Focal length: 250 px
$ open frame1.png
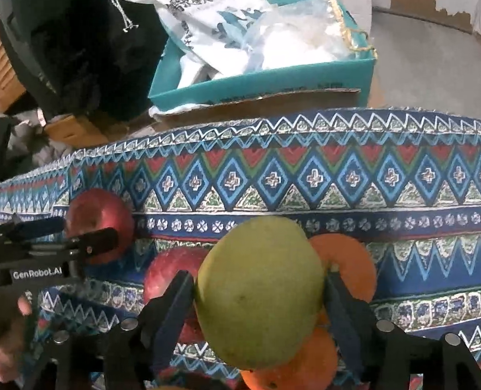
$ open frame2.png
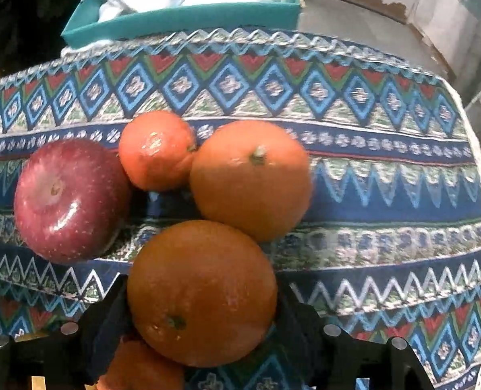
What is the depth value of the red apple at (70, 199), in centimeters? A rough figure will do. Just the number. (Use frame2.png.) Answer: 9
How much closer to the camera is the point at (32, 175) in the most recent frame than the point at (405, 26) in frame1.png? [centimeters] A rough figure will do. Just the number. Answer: 73
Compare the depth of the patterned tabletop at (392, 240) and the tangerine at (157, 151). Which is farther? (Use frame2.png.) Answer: patterned tabletop
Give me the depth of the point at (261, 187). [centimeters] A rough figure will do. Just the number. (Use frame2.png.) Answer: 11
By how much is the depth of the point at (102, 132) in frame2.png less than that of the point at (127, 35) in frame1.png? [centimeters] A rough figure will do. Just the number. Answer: 24
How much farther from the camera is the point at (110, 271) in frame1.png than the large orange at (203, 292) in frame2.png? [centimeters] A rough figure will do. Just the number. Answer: 15
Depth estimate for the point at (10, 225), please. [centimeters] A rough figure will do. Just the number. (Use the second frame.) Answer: 13
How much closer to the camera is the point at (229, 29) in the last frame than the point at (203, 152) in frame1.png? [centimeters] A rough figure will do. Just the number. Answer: 5
